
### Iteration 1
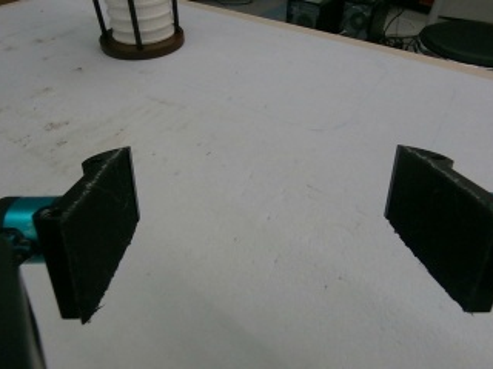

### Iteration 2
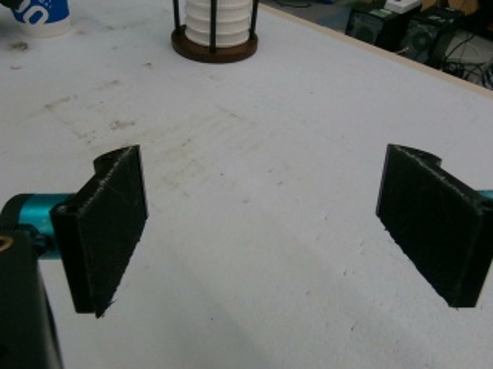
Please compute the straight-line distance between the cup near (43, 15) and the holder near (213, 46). 8 in.
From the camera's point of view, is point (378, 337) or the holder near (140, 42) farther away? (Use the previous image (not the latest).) The holder near (140, 42).
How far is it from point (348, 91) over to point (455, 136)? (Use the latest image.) 4 in.
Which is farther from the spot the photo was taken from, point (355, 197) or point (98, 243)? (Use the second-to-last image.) Point (355, 197).
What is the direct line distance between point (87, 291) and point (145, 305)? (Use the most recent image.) 5 in.
